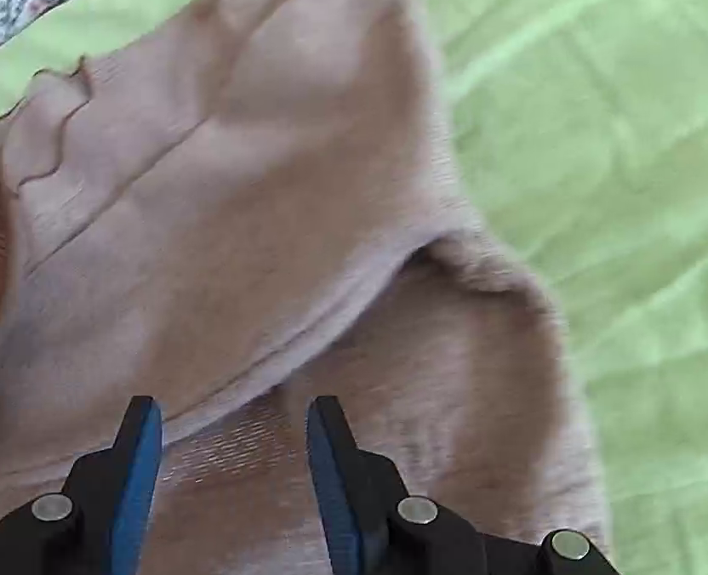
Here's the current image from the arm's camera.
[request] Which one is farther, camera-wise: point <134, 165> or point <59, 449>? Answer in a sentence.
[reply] I'd go with point <134, 165>.
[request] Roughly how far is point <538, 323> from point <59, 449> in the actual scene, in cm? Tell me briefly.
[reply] Estimated: 21.5 cm.
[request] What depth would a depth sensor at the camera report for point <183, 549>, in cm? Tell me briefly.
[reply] Close to 17.6 cm.
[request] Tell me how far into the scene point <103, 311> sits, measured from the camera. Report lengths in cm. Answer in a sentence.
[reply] The camera is 23.4 cm from point <103, 311>.
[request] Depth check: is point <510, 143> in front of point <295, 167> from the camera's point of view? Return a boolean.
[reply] True
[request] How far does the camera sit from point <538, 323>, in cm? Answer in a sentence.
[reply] Point <538, 323> sits about 14.2 cm away.
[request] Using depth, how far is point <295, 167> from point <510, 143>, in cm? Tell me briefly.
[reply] Estimated: 8.5 cm.
